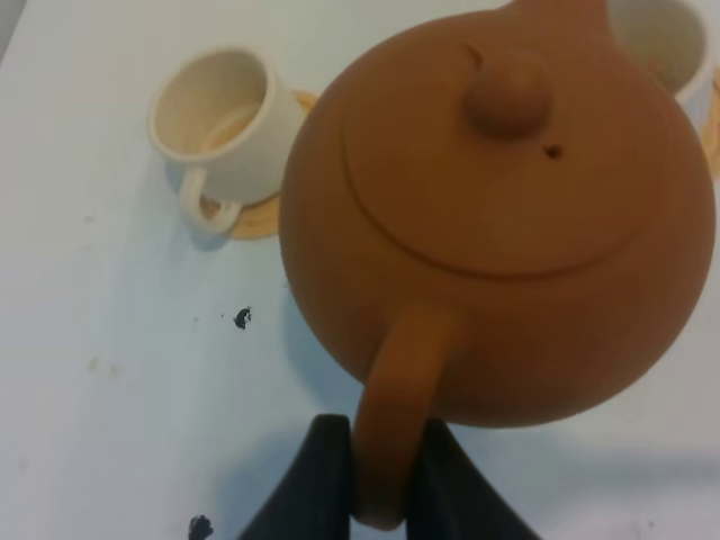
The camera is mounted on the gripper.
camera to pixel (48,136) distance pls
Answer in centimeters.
Around 34.0 centimeters
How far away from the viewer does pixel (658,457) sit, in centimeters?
Around 19.9 centimeters
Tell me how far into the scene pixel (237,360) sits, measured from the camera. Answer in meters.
Around 0.256 meters
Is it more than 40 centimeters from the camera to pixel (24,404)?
No
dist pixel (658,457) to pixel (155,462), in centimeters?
Around 17.0 centimeters
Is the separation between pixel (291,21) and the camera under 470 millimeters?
Yes
